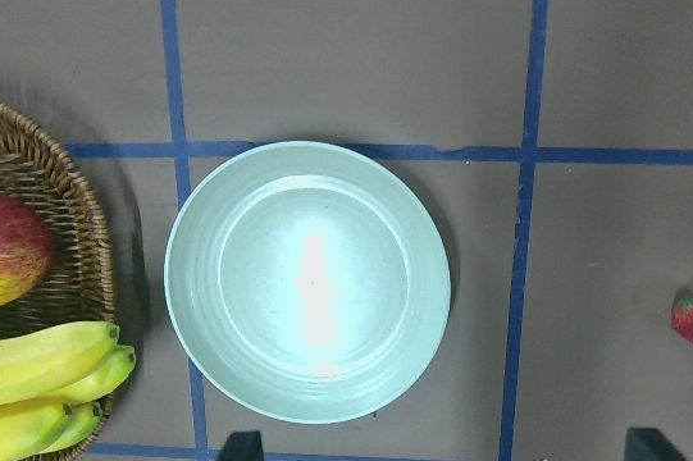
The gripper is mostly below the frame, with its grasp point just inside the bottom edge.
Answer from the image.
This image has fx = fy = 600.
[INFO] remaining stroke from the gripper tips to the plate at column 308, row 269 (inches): 10.7
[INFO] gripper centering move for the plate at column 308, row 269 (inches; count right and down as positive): (-3.3, -0.1)
